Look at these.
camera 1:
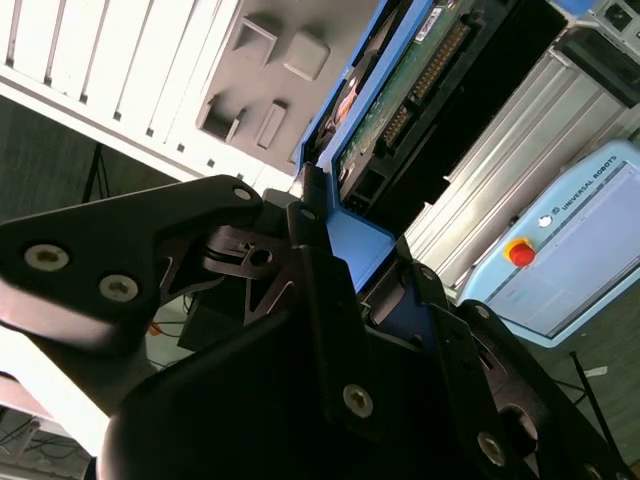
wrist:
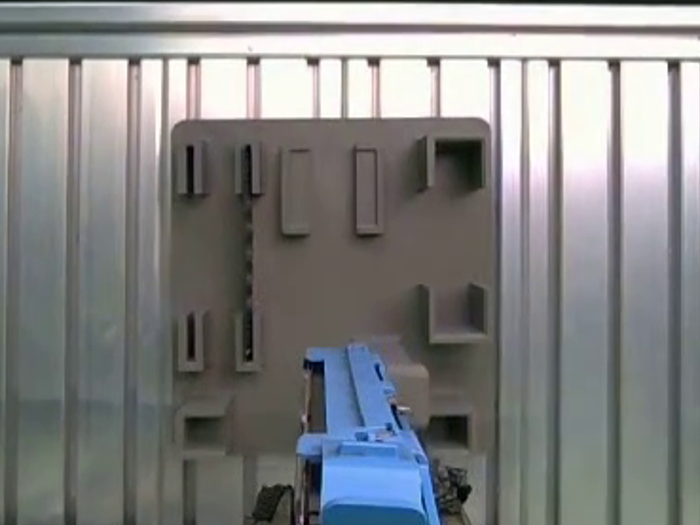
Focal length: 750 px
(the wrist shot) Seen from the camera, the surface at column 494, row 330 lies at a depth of 0.501 m.
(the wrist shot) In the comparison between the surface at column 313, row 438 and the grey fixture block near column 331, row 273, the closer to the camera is the surface at column 313, row 438.
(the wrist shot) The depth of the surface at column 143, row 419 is 0.491 m.
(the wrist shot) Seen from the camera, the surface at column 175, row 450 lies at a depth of 0.493 m.
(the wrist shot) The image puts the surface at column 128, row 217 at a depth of 0.483 m.
